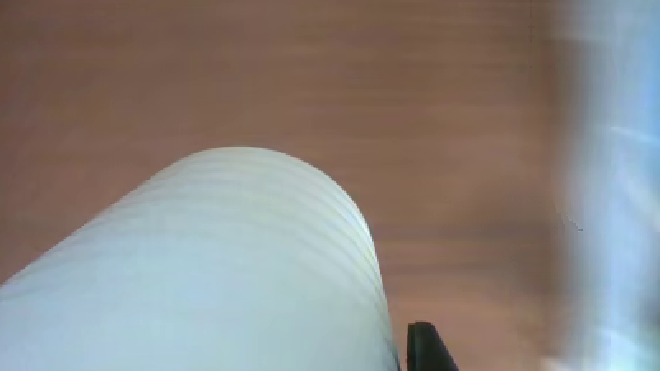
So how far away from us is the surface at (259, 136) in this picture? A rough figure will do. 35 cm
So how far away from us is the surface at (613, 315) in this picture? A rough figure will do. 33 cm
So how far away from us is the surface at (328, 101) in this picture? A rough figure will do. 34 cm
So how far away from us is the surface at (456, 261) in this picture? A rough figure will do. 34 cm
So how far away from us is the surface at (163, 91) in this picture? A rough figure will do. 36 cm
